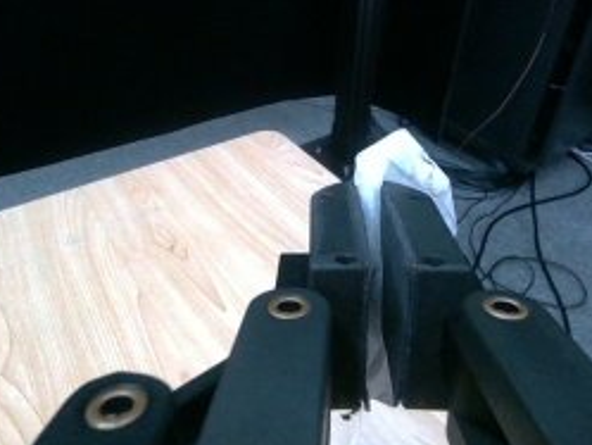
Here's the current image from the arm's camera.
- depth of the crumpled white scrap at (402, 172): 115 millimeters
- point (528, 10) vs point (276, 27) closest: Point (528, 10)
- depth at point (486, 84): 1447 millimeters
